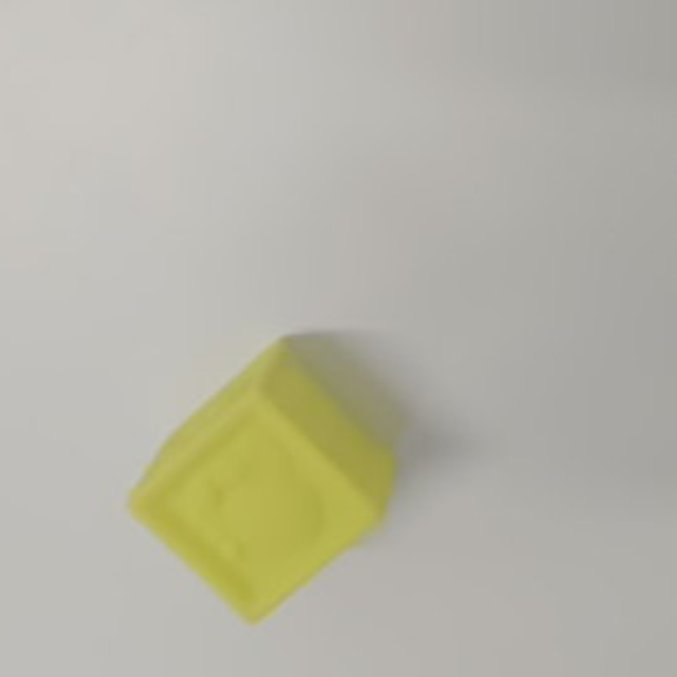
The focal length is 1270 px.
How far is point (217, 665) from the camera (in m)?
0.44
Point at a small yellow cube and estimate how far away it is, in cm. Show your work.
Position in the image: (270, 479)
Edges: (187, 560), (348, 411)
Span in the image = √((348 − 187)² + (560 − 411)²) = 219 px
True span ≈ 6.6 cm
Distance from the camera = focal length × true span ÷ span in the image = 1270 × 6.6 ÷ 219 = 38.3 cm
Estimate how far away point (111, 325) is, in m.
0.40
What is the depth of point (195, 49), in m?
0.38
